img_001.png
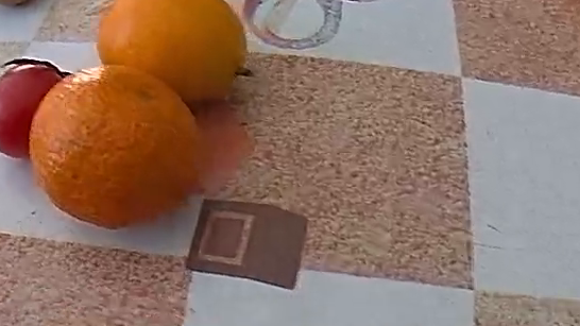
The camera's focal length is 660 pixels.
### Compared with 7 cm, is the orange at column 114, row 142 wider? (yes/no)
no

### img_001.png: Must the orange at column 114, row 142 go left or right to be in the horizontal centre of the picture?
right

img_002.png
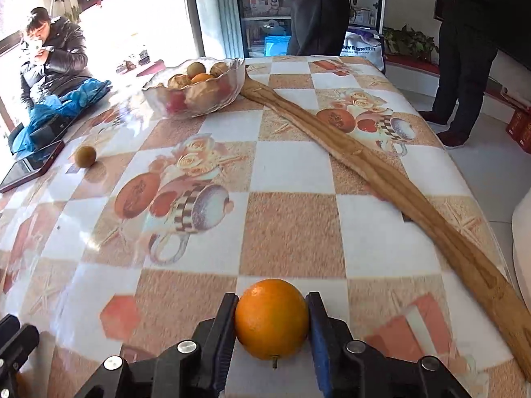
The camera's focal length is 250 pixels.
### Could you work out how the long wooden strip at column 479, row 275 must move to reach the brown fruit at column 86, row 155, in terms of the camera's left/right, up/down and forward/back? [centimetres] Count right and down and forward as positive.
(-33.0, -11.2, 9.1)

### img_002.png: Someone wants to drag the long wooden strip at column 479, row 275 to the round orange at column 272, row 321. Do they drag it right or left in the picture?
left

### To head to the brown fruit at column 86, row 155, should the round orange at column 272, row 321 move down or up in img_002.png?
up

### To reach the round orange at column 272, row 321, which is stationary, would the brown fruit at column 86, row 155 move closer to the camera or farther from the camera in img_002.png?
closer

